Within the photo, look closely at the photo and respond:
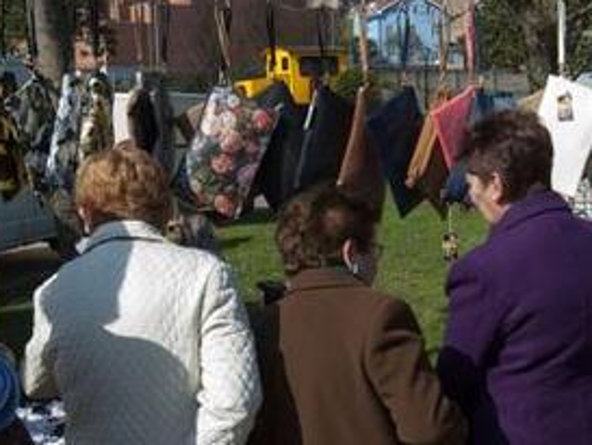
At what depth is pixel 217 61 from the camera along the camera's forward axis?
506 centimetres

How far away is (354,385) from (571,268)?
22.1 inches

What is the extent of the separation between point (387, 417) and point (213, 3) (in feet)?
7.93

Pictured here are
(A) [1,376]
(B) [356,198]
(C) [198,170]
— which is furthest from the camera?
(C) [198,170]

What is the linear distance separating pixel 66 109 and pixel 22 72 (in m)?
0.95

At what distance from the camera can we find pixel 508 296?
2657 millimetres

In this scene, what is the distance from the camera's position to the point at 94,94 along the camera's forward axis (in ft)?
14.8

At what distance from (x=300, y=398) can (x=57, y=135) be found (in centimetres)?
216

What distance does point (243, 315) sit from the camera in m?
2.68

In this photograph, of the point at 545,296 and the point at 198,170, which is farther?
the point at 198,170

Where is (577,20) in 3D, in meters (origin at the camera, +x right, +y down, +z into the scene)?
(2.21, -1.58, 9.25)

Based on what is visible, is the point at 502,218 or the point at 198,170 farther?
the point at 198,170

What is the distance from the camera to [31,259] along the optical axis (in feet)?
40.8

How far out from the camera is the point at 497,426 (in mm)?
2734

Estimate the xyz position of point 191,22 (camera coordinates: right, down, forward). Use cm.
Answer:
(-53, -102, 617)

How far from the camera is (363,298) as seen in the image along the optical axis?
2.62 metres

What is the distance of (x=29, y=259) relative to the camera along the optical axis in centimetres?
1243

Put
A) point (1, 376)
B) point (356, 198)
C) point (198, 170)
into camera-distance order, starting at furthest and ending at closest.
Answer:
point (198, 170)
point (356, 198)
point (1, 376)

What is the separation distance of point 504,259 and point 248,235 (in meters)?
9.58

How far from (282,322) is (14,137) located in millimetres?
2221

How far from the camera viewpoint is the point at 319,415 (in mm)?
2647

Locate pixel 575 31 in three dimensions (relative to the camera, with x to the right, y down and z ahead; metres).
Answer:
(2.31, -1.58, 9.78)

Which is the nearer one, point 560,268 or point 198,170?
point 560,268
